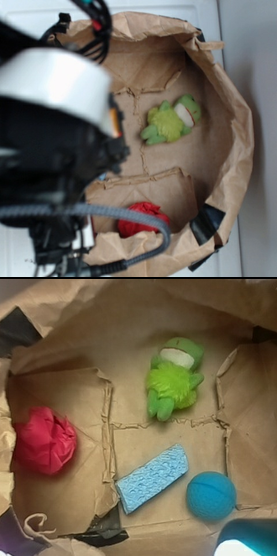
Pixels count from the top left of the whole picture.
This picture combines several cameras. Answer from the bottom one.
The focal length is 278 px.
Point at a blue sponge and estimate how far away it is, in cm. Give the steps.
Location: (153, 479)
Opposite edges: (121, 499), (187, 456)
Apparent size = sqrt((187 - 121)^2 + (499 - 456)^2) = 79 px
True size ≈ 6.7 cm
Depth = focal length * true size / apparent size = 278 * 6.7 / 79 = 23.6 cm
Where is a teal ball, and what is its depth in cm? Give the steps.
Location: (211, 495)
Opposite edges: (211, 471), (211, 521)
Apparent size = 521 - 471 = 50 px
True size ≈ 4.0 cm
Depth = focal length * true size / apparent size = 278 * 4.0 / 50 = 22.2 cm
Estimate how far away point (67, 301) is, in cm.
17.0
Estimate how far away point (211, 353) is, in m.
0.259
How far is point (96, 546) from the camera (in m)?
0.243
